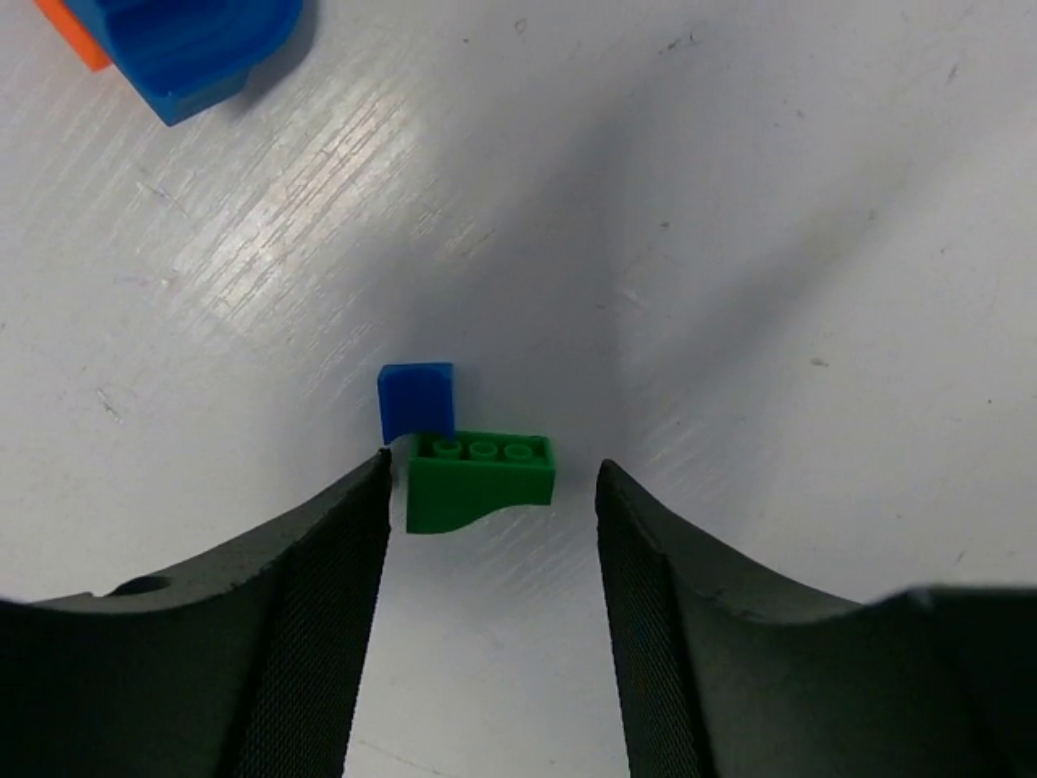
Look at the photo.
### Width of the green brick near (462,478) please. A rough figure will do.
Approx. 2 centimeters

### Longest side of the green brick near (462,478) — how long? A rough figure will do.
Approx. 3 centimeters

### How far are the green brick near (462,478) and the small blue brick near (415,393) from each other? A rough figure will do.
Approx. 2 centimeters

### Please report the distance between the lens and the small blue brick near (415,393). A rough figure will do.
Approx. 14 centimeters

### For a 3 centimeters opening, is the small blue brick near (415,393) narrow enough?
Yes

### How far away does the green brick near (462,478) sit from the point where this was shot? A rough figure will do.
Approx. 14 centimeters

